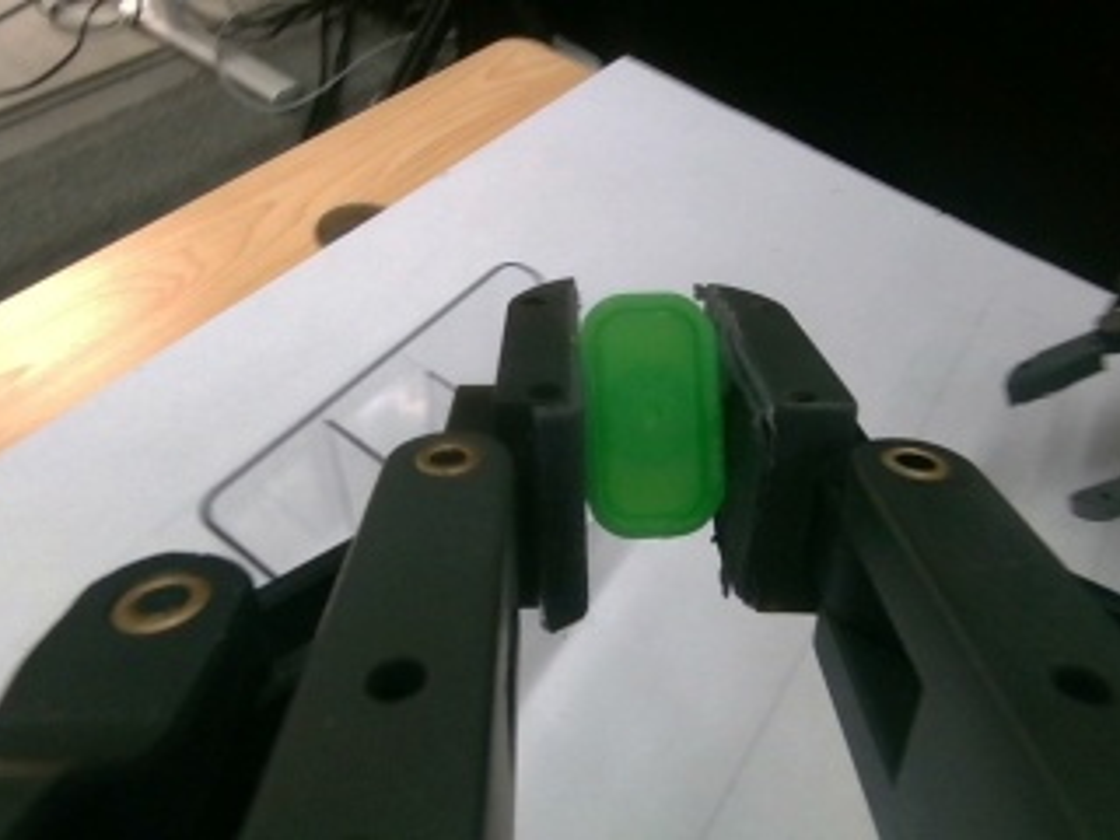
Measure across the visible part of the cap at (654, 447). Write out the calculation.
Physical size ≈ 3.2 cm
Endpoints: (647, 295), (659, 537)
Apparent size = √((659 − 647)² + (537 − 295)²) = 242 px
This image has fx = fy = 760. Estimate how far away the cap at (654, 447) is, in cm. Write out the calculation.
Depth = focal length × physical size / apparent size = 760 × 3.2 / 242 = 10.0 cm
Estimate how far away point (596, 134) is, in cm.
49.1
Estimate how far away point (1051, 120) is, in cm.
67.5
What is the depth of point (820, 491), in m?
0.09
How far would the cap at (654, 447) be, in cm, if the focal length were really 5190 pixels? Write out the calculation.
Depth = focal length × physical size / apparent size = 5190 × 3.2 / 242 = 68.6 cm
